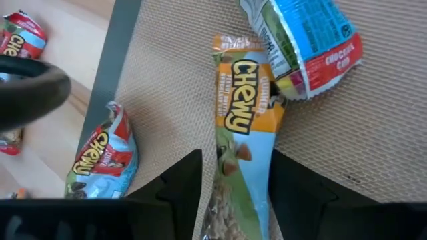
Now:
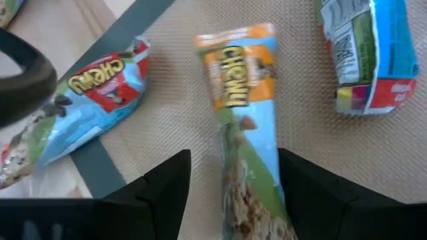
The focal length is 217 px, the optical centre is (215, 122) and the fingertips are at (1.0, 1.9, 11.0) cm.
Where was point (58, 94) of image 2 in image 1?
[72, 183]
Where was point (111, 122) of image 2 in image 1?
[125, 182]
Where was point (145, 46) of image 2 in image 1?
[119, 107]
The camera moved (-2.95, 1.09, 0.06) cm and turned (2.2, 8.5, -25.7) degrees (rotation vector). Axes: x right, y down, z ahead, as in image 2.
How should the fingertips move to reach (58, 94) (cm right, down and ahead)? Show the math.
Match in image 1: (72, 183)
Lens distortion: small
With the camera's turn undone = (72, 183) rotated by (-2.2, -8.5, 25.7) degrees = (3, 115)
Parallax in x = 3 - 58 = -55 px
Pixels from centre = 3 - 215 = -212 px
Depth = (focal length × move right - pixels from centre × move ahead) / parallax = (217 × (-2.95) - (-212) × 0.06) / (-55) = (-640.15 - (-12.72)) / (-55) = -627.43 / (-55) = 11.4 cm
Right of the camera ≈ -8.4 cm
Down from the camera ≈ -1.5 cm
From the fingertips = (right, down, depth) - fingertips = (-8.4, -1.5, 11.4) - (1.0, 1.9, 11.0) = (-9.4, -3.4, 0.4) cm
Between the fingers? no
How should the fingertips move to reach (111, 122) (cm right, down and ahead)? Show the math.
Match in image 1: (125, 182)
Lens distortion: small
With the camera's turn undone = (125, 182) rotated by (-2.2, -8.5, 25.7) degrees = (63, 139)
Parallax in x = 63 - 111 = -48 px
Pixels from centre = 63 - 215 = -152 px
Depth = (focal length × move right - pixels from centre × move ahead) / parallax = (217 × (-2.95) - (-152) × 0.06) / (-48) = (-640.15 - (-9.12)) / (-48) = -631.03 / (-48) = 13.1 cm
Right of the camera = (x - centre x) × depth / focal length = (111 - 215) × 13.1 / 217 = -6.3 cm
Down from the camera = (y - centre y) × depth / focal length = (122 - 122) × 13.1 / 217 = 0.0 cm
From the fingertips = (right, down, depth) - fingertips = (-6.3, 0.0, 13.1) - (1.0, 1.9, 11.0) = (-7.3, -1.9, 2.1) cm
Between the fingers? no
